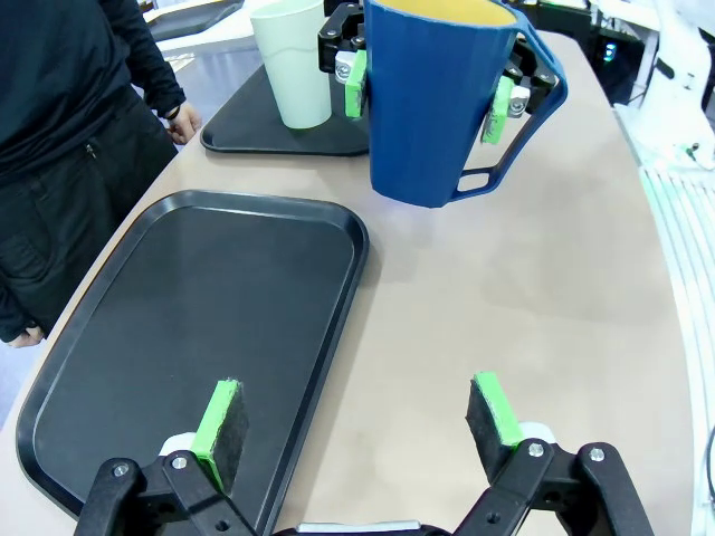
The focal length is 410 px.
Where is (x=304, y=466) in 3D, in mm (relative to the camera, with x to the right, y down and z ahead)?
(-35, 129, 252)

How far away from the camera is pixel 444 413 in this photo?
0.268m

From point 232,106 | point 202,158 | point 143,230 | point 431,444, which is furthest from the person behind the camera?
point 232,106

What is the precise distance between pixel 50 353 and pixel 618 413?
499mm

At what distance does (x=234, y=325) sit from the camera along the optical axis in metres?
0.324

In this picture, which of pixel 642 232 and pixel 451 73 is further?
pixel 642 232

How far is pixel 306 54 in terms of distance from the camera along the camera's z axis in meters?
0.414

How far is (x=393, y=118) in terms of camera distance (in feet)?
0.633

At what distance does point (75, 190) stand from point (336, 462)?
457 millimetres

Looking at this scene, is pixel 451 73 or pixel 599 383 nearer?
pixel 451 73

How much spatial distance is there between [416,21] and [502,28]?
3.8 cm

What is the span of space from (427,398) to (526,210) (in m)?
0.221

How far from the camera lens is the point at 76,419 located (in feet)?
0.898

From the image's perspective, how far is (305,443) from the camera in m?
0.262

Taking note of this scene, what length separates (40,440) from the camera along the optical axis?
26.0 cm

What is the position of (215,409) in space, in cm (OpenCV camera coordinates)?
(-4.5, 4.2, 11.7)

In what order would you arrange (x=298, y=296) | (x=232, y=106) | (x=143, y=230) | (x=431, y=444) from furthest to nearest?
(x=232, y=106), (x=143, y=230), (x=298, y=296), (x=431, y=444)

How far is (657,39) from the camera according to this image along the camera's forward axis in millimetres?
1255

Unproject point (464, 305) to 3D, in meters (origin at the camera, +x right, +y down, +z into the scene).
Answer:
(0.087, 0.024, 0.320)

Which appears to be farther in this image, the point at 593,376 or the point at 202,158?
the point at 202,158

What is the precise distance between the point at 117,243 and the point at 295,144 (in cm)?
24.1

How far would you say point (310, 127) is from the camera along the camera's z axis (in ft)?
1.628

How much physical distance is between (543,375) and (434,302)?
4.18 inches
